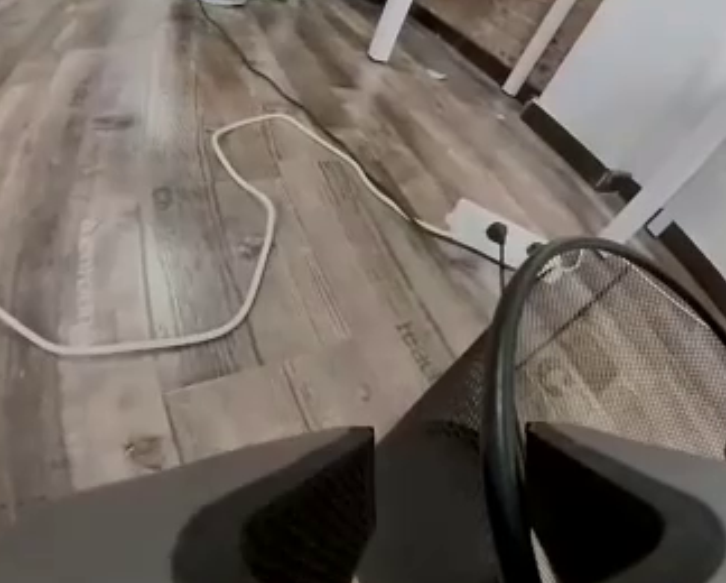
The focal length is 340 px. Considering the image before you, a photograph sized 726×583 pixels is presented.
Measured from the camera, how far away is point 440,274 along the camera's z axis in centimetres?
48.1

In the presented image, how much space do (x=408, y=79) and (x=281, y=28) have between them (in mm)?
455

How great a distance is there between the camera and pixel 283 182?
19.80 inches

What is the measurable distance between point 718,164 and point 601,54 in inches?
21.43

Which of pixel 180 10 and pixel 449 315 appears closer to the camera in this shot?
pixel 449 315

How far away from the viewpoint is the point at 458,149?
29.58 inches

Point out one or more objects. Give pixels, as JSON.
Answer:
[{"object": "cable", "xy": [70, 346]}]

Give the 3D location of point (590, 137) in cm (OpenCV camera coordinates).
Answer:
(74.9, -51.7, 89.1)

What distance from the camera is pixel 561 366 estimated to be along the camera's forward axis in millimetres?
441

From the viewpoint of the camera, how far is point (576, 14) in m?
0.916

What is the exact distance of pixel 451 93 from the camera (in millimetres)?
1003

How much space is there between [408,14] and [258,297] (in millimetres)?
2247

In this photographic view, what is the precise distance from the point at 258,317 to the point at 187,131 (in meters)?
0.359

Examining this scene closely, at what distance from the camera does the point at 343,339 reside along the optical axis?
1.259 ft

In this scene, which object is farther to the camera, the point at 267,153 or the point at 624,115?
the point at 624,115

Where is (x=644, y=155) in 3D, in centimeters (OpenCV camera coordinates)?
(98.2, -47.5, 86.8)

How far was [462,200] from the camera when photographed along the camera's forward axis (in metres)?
0.562

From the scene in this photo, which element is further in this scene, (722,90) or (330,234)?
(722,90)
